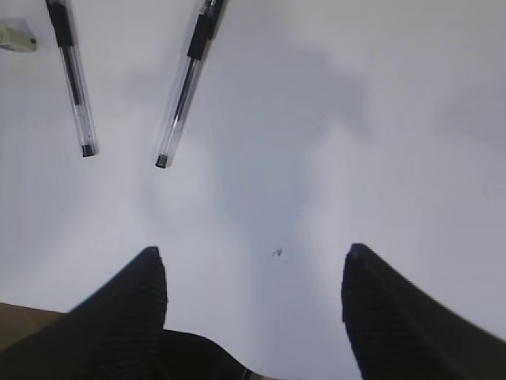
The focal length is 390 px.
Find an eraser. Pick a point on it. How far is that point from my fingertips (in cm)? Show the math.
Where the fingertips would meet: at (250, 256), depth ≈ 12.1 cm
Eraser: at (16, 37), depth ≈ 27.8 cm
Ahead = object depth − fingertip depth = 27.8 − 12.1 = 15.7 cm
Right of the fingertips ≈ -16.8 cm
Down from the fingertips ≈ -12.3 cm
Straight-line distance = √(ahead² + right² + down²) = √(15.7² + (-16.8)² + (-12.3)²) = 26.1 cm
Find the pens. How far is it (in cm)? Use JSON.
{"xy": [69, 76], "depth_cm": 29.5}
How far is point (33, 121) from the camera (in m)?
0.306
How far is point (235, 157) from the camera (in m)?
0.286
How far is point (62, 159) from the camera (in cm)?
30.6
